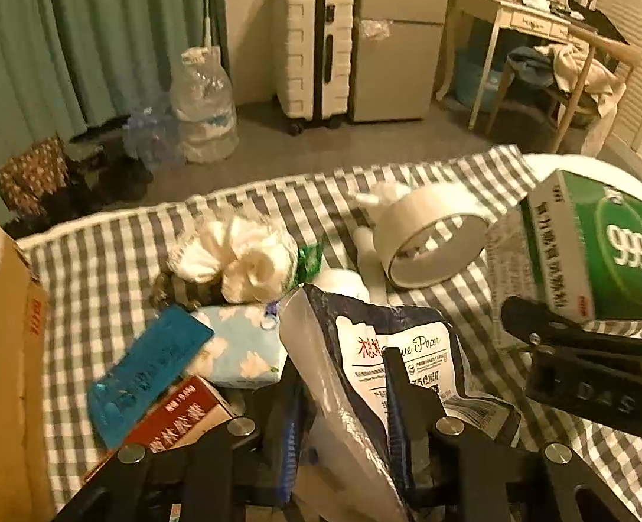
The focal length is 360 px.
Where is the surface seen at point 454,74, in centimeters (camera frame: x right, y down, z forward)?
(73.1, -104.5, 173.8)

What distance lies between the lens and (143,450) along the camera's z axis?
0.066 meters

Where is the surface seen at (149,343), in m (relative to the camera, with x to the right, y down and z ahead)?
(-0.115, 0.055, 0.219)

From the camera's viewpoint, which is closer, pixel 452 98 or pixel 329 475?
pixel 329 475

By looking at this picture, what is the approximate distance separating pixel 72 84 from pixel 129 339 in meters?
1.882

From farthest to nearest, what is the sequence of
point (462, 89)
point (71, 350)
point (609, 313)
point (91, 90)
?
point (462, 89)
point (91, 90)
point (71, 350)
point (609, 313)

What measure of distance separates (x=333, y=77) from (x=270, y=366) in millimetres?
1442

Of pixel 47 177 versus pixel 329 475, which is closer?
pixel 329 475

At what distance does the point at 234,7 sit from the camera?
4.506 ft

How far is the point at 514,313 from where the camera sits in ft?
0.504

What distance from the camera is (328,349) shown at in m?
0.087

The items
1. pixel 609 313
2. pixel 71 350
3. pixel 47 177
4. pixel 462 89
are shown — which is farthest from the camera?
pixel 462 89

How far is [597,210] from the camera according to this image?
12.6 cm

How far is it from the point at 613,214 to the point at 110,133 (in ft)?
6.691

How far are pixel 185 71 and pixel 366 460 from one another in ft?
4.549

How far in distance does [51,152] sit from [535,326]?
5.686ft

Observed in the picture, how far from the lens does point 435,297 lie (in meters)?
0.272

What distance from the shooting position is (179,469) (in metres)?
0.066

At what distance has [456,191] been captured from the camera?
23.0 centimetres

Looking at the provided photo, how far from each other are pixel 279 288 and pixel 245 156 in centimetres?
132.9

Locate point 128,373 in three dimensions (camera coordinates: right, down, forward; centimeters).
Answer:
(-12.5, 7.2, 20.3)

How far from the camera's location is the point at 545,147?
1.560m

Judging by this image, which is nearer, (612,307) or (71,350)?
(612,307)
